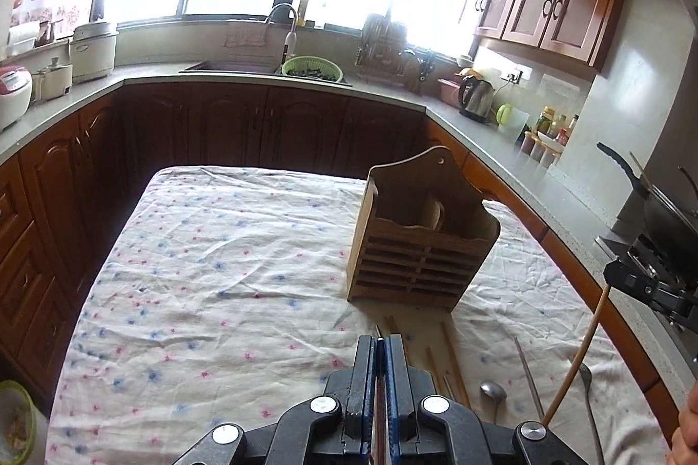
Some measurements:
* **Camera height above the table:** 272 millimeters.
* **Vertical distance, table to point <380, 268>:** 53 millimeters.
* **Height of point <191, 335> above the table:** 0 millimeters.
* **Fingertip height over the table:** 165 millimeters.
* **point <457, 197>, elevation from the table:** 128 millimeters.
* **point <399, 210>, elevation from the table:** 98 millimeters.
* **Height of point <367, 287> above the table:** 22 millimeters.
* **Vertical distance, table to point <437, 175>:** 148 millimeters.
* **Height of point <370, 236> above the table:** 93 millimeters.
